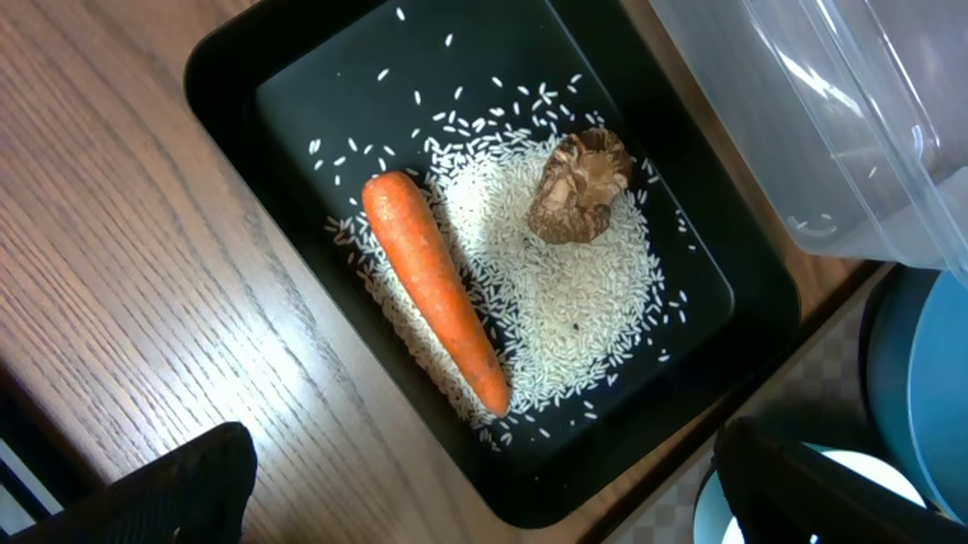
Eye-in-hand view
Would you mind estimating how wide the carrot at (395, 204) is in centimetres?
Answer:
2.4cm
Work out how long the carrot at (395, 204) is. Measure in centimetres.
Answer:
13.2cm
